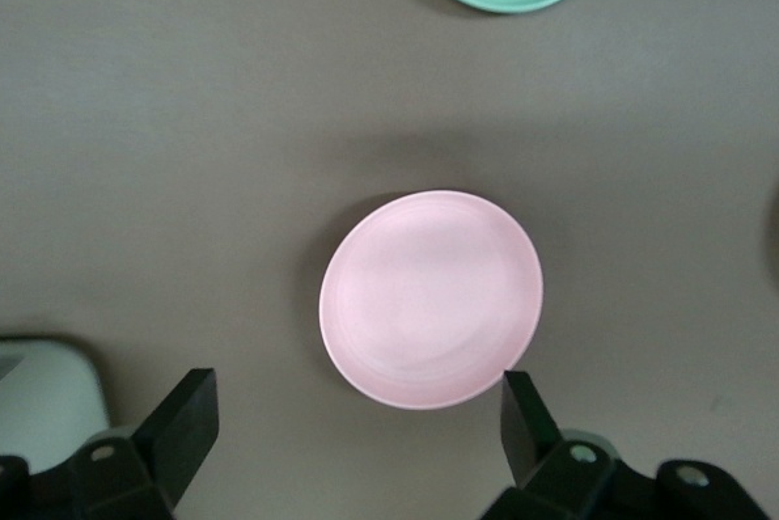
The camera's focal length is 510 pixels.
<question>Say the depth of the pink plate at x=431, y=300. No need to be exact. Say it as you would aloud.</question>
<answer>four hundred fifty-nine millimetres</answer>
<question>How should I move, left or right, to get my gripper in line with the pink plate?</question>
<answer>right</answer>
